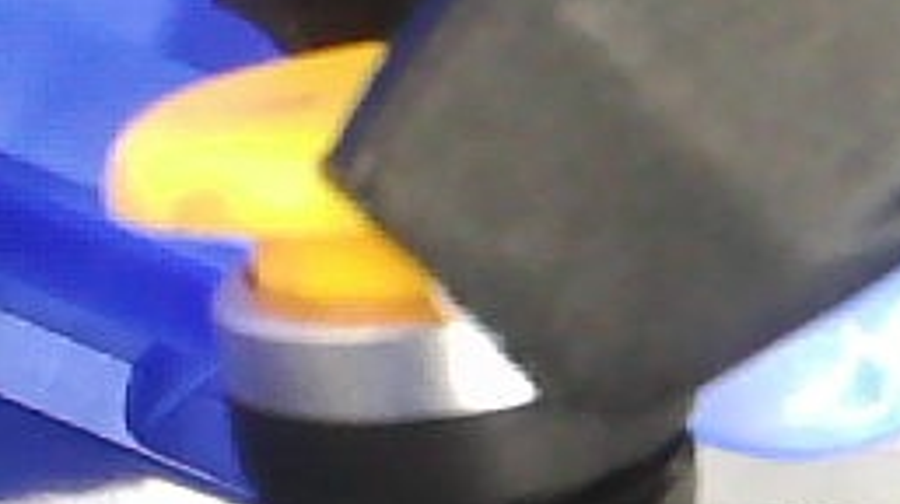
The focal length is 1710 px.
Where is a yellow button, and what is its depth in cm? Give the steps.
Pixel: (222, 159)
Edge pixels: (234, 73), (287, 312)
Size in the image = sqrt((287 - 234)^2 + (312 - 73)^2) = 245 px
Physical size: about 1.6 cm
Depth = focal length * physical size / size in the image = 1710 * 1.6 / 245 = 11.2 cm
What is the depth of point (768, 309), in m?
0.085
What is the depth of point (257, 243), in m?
0.109
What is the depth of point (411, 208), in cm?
8.1
